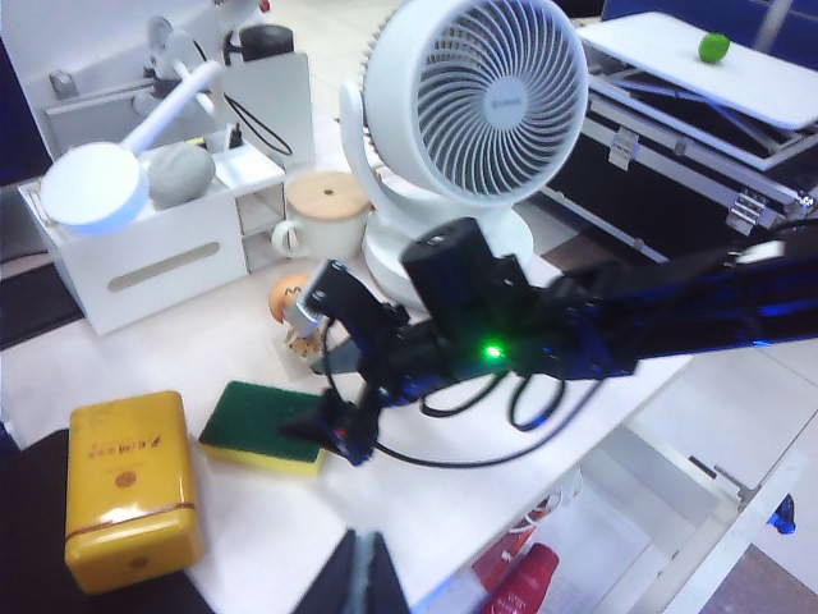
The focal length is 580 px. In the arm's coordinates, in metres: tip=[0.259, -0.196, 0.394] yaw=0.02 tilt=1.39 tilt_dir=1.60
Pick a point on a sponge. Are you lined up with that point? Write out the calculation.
Sponge: pixel (239, 434)
Spot straight below the gripper: below the image
Gap right in the image ≈ -0.149 m
Gap up in the image ≈ 0.270 m
Image right, in the arm's axes = (cos(yaw), sin(yaw)) = (cos(0.02), sin(0.02)) = (1.000, 0.020)
Image up, in the arm's axes = (-sin(yaw), cos(yaw)) = (-0.020, 1.000)
Move = gap right · image right + gap up · image up = -0.149 · (1.000, 0.020) + 0.270 · (-0.020, 1.000) = (-0.154, 0.267) m
Target = tip + move = (0.259, -0.196) + (-0.154, 0.267) = (0.105, 0.071) m
Length of the move = √((-0.154)² + 0.267²) = 0.308 m
Lined up (within 0.02 m)? 0.308 ≥ 0.02, so no
